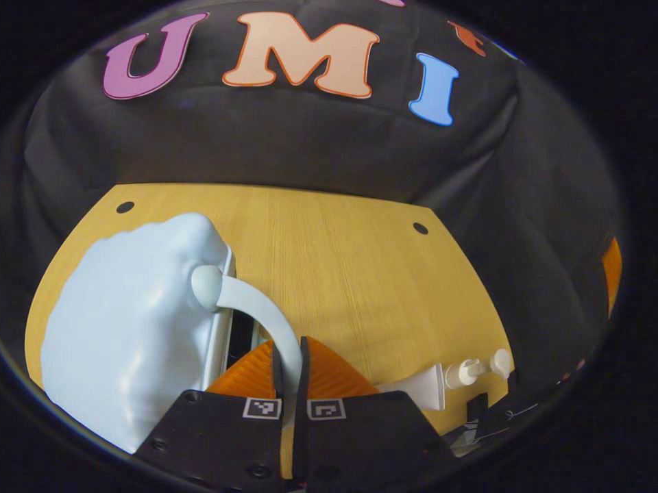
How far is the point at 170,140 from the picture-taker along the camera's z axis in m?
0.378

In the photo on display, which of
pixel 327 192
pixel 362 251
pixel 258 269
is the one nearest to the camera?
pixel 258 269

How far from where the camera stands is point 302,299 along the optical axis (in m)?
0.352

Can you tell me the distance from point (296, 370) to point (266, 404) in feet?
0.145

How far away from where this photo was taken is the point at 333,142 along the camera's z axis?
0.500 meters

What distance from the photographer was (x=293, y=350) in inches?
4.31

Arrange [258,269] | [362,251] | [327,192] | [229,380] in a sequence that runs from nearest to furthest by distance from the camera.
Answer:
[229,380] → [258,269] → [362,251] → [327,192]

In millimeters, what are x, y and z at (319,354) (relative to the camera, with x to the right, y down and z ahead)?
(-4, 70, 112)

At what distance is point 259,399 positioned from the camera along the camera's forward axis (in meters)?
0.061

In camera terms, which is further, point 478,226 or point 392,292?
point 478,226

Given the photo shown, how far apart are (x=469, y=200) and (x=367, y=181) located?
43.1cm

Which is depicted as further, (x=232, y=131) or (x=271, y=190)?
(x=271, y=190)

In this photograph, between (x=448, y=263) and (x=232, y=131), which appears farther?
(x=448, y=263)

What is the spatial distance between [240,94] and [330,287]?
1.656ft

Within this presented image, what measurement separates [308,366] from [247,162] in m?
0.547

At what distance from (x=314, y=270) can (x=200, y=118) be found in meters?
0.473

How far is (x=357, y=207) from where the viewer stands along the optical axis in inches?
23.84

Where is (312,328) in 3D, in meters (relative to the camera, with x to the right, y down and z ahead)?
(-0.023, 0.144, 0.317)

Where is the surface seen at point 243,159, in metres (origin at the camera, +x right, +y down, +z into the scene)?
(-0.209, -0.254, 0.488)

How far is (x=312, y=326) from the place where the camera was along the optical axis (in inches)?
12.56

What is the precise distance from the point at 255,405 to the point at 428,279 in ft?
1.572

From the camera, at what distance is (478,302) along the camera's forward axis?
452 mm

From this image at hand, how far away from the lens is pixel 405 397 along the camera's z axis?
0.064 metres
